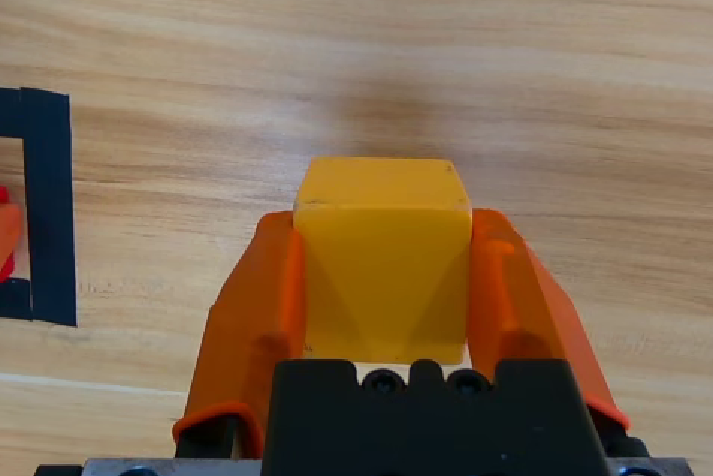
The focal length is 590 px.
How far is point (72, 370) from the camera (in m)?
0.265
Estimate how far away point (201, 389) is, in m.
0.093
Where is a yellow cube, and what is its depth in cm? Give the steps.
Pixel: (383, 225)
Edges: (307, 260), (468, 260)
Size in pixels = 468 − 307 = 161 px
Actual size ≈ 3.7 cm
Depth = focal length × actual size / size in pixels = 590 × 3.7 / 161 = 13.6 cm
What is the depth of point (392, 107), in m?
0.228
